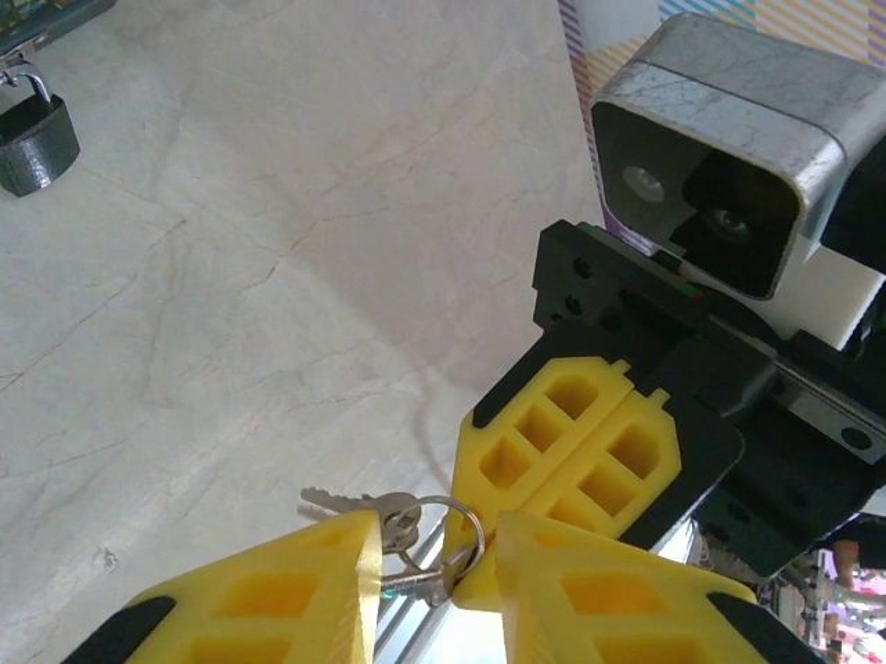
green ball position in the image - Not in this picture
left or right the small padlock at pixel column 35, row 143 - Left
